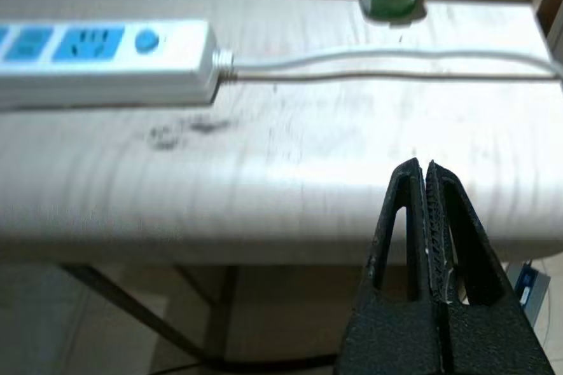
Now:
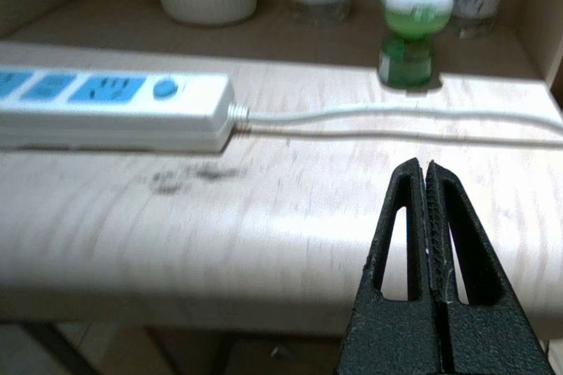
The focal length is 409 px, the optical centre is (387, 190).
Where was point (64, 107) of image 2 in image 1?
[50, 67]
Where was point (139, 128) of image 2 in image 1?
[128, 85]
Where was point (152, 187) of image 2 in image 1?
[151, 143]
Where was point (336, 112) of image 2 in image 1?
[321, 56]
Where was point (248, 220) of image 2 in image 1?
[245, 172]
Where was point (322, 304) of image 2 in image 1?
[320, 241]
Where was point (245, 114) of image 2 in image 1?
[230, 62]
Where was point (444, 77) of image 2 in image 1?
[428, 4]
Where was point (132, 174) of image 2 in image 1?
[129, 130]
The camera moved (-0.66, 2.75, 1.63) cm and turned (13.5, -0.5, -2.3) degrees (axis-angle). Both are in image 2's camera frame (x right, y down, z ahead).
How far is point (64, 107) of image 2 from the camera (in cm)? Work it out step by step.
In image 1: (50, 67)
Lens distortion: small
Without the rotation = (50, 67) rotated by (-13.5, 0.5, 2.3) degrees = (74, 155)
Shift in y = 155 - 107 = 48 px
Pixels from centre = 155 - 190 = -35 px
Depth = (focal length * move down - pixels from centre * move ahead) / shift = (409 * 2.75 - (-35) * 1.63) / 48 = (1124.75 - (-57.05)) / 48 = 1181.8 / 48 = 24.6 cm
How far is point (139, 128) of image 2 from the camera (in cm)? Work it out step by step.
In image 1: (128, 85)
Lens distortion: small
Without the rotation = (128, 85) rotated by (-13.5, 0.5, 2.3) degrees = (144, 174)
Shift in y = 174 - 128 = 46 px
Pixels from centre = 174 - 190 = -16 px
Depth = (focal length * move down - pixels from centre * move ahead) / shift = (409 * 2.75 - (-16) * 1.63) / 46 = (1124.75 - (-26.08)) / 46 = 1150.83 / 46 = 25.0 cm
